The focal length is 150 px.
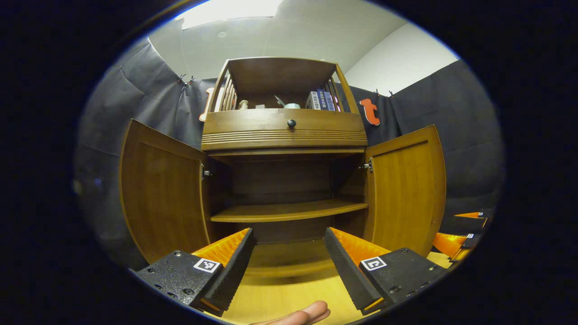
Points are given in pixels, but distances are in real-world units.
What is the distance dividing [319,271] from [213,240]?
0.380m

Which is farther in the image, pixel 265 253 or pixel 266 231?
pixel 266 231

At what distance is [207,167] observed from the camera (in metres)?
0.405

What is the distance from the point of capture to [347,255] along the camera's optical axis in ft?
0.256

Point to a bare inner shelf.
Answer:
(289,210)

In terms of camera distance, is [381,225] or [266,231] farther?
[266,231]

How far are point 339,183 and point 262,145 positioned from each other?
0.457 metres

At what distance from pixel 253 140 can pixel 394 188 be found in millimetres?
444

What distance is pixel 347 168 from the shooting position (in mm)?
588

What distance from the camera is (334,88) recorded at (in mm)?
625

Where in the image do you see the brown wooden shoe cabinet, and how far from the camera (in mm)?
(284,135), 413 mm

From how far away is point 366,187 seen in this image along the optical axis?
17.87 inches

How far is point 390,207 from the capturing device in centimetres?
33.9

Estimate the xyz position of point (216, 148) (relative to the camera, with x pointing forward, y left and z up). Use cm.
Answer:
(37.9, 20.4, 5.4)

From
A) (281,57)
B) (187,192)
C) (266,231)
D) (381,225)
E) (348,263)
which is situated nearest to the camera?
(348,263)

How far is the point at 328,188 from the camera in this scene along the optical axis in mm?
766

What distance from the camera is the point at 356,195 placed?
0.522 meters

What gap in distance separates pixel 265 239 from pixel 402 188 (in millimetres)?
693

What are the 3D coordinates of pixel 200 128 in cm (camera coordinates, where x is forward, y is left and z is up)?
(76.6, 54.9, 26.4)
